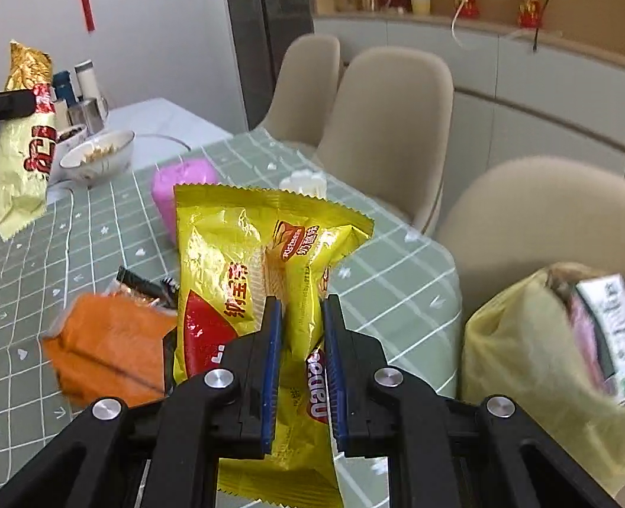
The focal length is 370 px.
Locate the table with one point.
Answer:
(2, 351)

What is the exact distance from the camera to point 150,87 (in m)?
1.820

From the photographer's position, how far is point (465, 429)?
7.1 cm

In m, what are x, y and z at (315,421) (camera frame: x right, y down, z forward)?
(0.001, 0.053, 0.107)

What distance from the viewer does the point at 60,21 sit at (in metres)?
1.296

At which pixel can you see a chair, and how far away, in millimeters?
(565, 222), 332 millimeters

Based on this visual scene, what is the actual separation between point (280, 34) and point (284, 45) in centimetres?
6.3

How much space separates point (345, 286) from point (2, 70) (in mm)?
2102

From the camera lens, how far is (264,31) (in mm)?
1612

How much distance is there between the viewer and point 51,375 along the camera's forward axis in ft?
0.999

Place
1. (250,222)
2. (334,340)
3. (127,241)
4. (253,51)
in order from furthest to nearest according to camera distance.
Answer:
(253,51) > (127,241) > (250,222) > (334,340)

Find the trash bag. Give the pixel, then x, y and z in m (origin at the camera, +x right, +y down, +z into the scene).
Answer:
[572, 354], at (0.191, 0.079, 0.213)

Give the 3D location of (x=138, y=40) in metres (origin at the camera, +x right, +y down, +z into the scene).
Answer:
(-0.974, -1.173, 1.622)

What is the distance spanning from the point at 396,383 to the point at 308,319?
44 millimetres

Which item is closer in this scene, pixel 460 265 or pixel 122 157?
pixel 460 265

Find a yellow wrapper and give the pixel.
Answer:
[252,268]

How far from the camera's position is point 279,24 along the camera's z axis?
1506mm

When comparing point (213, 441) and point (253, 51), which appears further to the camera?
point (253, 51)

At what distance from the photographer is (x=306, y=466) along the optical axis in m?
0.102

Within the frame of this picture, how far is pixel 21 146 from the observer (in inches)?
6.86

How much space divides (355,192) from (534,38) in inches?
26.15
